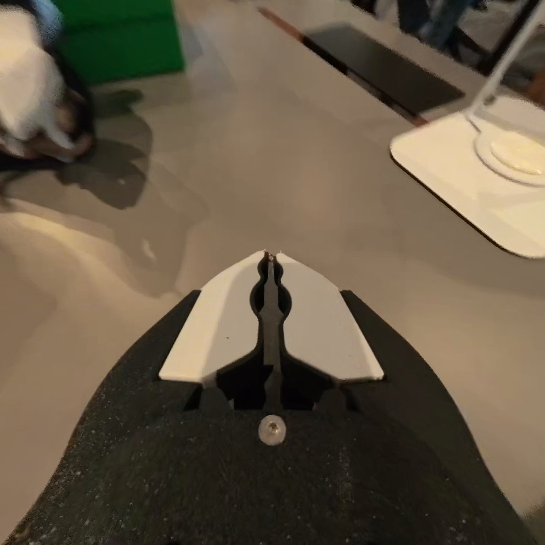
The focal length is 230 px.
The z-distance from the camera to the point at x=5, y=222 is 19.1 cm.
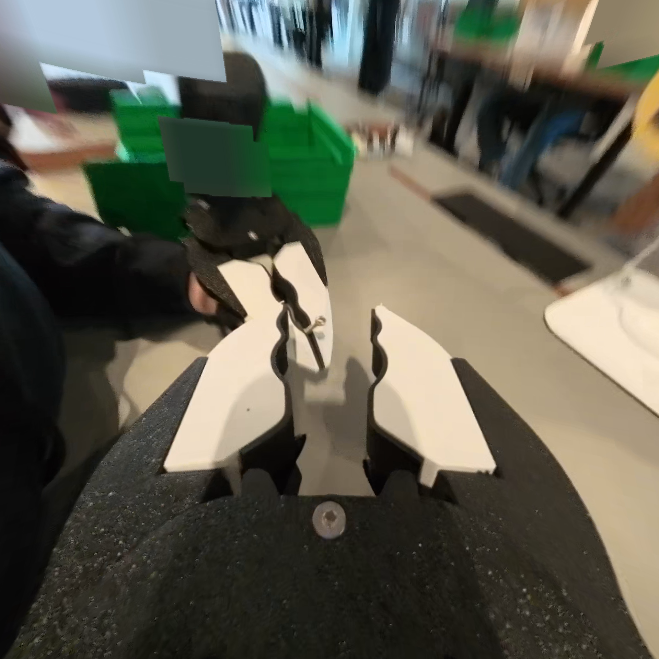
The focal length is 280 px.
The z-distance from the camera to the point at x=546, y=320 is 31.7 cm.
